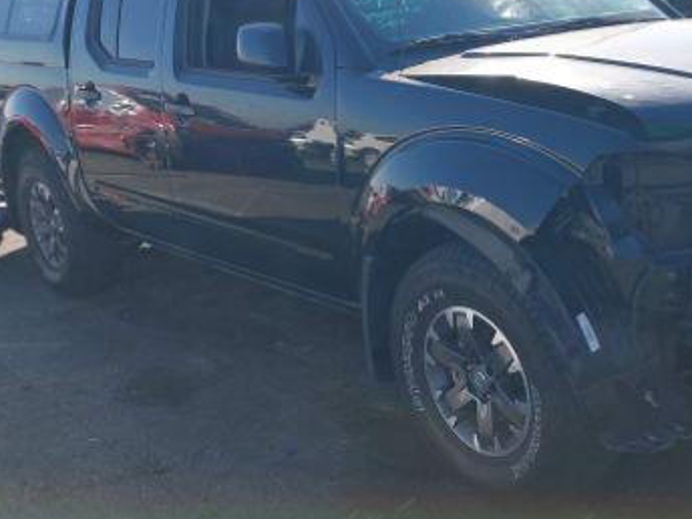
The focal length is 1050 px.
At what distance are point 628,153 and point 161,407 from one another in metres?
2.65

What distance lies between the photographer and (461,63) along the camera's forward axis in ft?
12.3

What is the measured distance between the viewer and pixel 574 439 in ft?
10.7

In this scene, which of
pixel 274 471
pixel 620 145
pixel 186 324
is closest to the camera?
pixel 620 145

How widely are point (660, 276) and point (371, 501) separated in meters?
1.38

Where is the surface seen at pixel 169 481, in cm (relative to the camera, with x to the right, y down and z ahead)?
(-67, 86, 415)

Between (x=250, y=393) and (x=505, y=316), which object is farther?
(x=250, y=393)

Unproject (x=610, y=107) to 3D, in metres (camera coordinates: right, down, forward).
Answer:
(0.78, -0.45, 3.03)

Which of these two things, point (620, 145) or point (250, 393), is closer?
point (620, 145)

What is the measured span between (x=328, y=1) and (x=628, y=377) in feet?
6.14

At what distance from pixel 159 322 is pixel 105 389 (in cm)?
96

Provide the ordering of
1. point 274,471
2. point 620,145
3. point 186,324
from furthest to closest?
point 186,324, point 274,471, point 620,145

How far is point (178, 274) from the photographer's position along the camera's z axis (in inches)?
274

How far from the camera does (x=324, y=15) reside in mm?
4031

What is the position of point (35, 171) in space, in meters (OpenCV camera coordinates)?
(-1.87, -0.53, 6.63)

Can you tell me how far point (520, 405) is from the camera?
11.3 ft

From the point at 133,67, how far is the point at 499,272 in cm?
262

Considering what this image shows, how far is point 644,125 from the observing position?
2.96 meters

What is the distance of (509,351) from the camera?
339 centimetres

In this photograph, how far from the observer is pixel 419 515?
12.0 feet

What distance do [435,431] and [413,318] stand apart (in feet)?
1.41

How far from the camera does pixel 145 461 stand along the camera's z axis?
14.3 ft

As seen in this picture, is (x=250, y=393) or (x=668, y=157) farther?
(x=250, y=393)
